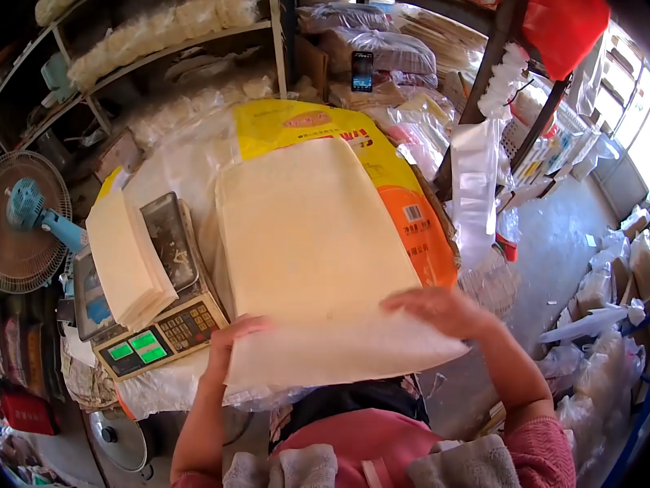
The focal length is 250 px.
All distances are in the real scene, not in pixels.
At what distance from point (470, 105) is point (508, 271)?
3.040ft

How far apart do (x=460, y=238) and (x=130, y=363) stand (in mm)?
725

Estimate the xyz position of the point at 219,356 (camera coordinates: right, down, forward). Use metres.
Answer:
(-0.151, 0.162, 0.311)

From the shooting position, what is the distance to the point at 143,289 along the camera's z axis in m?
0.305

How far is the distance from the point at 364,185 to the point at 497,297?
850mm

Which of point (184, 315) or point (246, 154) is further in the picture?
point (246, 154)

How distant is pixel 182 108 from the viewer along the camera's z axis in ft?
2.294

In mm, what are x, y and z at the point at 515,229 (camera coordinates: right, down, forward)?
(1153, -94, 1189)

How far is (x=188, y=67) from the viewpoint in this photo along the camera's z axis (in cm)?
101.9

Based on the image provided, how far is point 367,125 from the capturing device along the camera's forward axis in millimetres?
697

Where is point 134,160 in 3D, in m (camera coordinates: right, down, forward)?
(-0.699, -0.317, 0.693)

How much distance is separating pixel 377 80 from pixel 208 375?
3.370ft

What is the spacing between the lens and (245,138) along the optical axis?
2.192ft

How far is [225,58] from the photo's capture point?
3.612 feet

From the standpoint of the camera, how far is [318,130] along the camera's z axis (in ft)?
2.259

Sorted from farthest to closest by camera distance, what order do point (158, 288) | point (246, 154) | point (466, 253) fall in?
point (246, 154) → point (466, 253) → point (158, 288)

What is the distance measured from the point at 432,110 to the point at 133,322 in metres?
1.015

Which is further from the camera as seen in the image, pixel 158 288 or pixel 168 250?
pixel 168 250

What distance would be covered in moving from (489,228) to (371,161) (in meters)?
0.369

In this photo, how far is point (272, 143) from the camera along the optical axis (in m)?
0.653

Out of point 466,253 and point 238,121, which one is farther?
point 238,121

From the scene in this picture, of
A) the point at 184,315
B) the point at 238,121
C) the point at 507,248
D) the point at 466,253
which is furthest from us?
the point at 507,248

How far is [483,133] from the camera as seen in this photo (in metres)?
0.335
